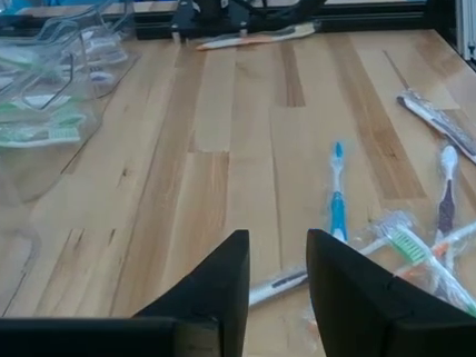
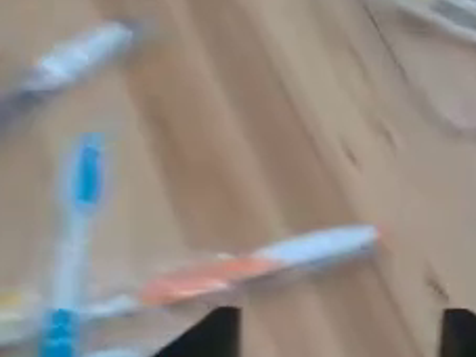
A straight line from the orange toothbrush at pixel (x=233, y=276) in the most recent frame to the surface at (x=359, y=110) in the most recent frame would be 122 mm long.
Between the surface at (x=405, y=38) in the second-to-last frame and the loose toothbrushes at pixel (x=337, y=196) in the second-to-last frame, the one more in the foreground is the loose toothbrushes at pixel (x=337, y=196) in the second-to-last frame.
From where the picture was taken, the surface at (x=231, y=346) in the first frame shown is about 67 mm away.
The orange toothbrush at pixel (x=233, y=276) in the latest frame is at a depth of 275 mm.
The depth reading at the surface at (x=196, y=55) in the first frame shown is 541 mm.
